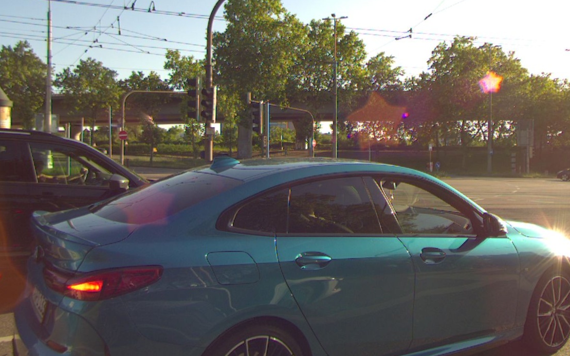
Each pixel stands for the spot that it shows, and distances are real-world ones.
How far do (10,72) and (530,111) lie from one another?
229 ft

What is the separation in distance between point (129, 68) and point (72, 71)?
808 inches

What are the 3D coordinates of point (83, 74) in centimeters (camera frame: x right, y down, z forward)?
(-3024, -1498, 7556)

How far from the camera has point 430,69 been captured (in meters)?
70.9

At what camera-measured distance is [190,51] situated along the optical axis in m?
55.2

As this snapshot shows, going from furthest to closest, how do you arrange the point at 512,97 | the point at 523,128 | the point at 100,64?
the point at 100,64, the point at 512,97, the point at 523,128

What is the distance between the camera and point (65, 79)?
7284 centimetres

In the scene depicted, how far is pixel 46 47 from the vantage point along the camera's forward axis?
3542cm

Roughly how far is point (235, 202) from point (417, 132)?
261 feet

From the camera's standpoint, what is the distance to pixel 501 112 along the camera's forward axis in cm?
6478

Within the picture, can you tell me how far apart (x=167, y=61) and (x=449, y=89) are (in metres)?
37.8

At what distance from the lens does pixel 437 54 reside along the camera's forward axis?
7312 centimetres

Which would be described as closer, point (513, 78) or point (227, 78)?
point (227, 78)

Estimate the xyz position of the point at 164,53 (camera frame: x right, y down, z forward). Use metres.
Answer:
(-12.53, -12.52, 52.36)

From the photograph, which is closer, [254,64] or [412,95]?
[254,64]

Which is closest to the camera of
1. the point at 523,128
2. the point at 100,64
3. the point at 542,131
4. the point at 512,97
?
the point at 523,128

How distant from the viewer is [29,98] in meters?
70.3

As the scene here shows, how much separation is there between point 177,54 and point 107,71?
2801cm

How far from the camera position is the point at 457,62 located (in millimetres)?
67364

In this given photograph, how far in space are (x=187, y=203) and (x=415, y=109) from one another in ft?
241

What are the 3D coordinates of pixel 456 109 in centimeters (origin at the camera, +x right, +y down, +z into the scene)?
(2293, -882, 6721)

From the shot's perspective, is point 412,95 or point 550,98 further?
point 412,95

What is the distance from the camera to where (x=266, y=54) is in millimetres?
51315
